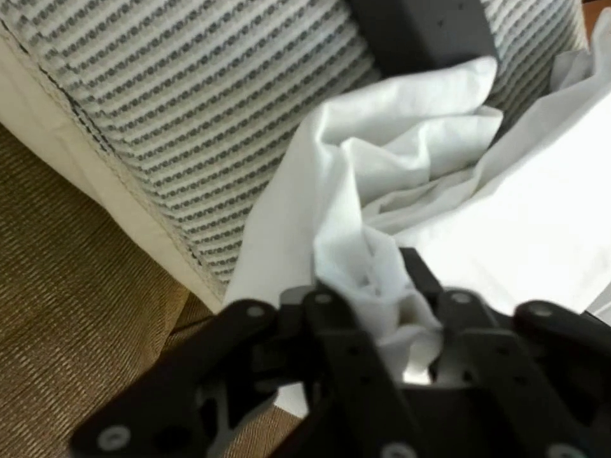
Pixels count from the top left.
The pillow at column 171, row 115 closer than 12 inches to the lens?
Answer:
Yes.
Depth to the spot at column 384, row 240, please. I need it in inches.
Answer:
5.7 inches.
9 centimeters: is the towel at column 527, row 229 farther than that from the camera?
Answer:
Yes.
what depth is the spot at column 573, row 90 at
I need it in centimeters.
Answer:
20.1 centimeters.
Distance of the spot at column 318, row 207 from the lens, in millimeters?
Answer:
145 millimeters.
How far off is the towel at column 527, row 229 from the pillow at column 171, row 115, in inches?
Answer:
6.0 inches.
